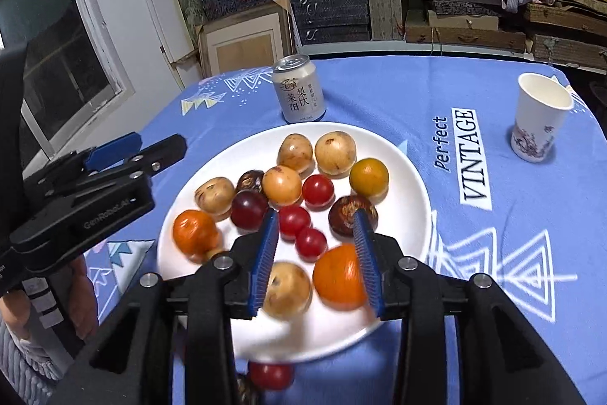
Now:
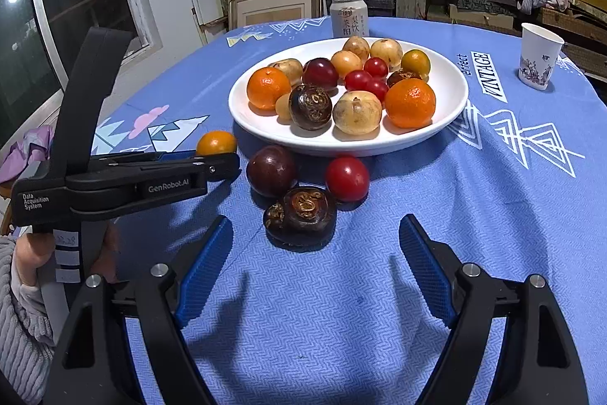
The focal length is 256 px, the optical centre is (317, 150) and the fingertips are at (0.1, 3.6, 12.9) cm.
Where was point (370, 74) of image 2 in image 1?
[309, 203]
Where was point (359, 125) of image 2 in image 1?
[284, 316]
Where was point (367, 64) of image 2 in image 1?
[306, 185]
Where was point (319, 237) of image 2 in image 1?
out of view
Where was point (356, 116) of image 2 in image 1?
[275, 311]
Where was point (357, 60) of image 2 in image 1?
[294, 178]
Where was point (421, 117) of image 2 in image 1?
[359, 302]
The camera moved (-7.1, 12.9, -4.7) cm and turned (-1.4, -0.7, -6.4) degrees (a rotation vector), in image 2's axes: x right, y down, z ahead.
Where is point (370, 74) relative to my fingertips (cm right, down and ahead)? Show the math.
Same point in image 1: (309, 203)
Lens distortion: small
With the camera's turn undone = (309, 203) rotated by (1.4, 0.7, 6.4) degrees = (307, 195)
Parallax in y = 195 - 74 = 121 px
Pixels from centre = 195 - 150 = 45 px
Depth = (focal length * move down - pixels from centre * move ahead) / parallax = (256 * 12.9 - 45 * (-4.7)) / 121 = (3302.4 - (-211.5)) / 121 = 3513.9 / 121 = 29.0 cm
Right of the camera: about 6.3 cm
Down from the camera: about -9.1 cm
From the fingertips = (right, down, depth) - fingertips = (6.3, -9.1, 29.0) - (0.1, 3.6, 12.9) = (6.2, -12.7, 16.1) cm
If I closed now, would that point be between the fingertips? no
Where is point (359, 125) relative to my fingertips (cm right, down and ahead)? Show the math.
Same point in image 1: (284, 316)
Lens distortion: too large to triangulate
Depth by eye: about 20.3 cm
Right of the camera = (x - centre x) * depth / focal length = (359 - 317) * 20.3 / 256 = 3.3 cm
Down from the camera = (y - centre y) * depth / focal length = (125 - 150) * 20.3 / 256 = -2.0 cm
From the fingertips = (right, down, depth) - fingertips = (3.3, -2.0, 20.3) - (0.1, 3.6, 12.9) = (3.2, -5.6, 7.4) cm
If I closed now, would that point be between the fingertips? no
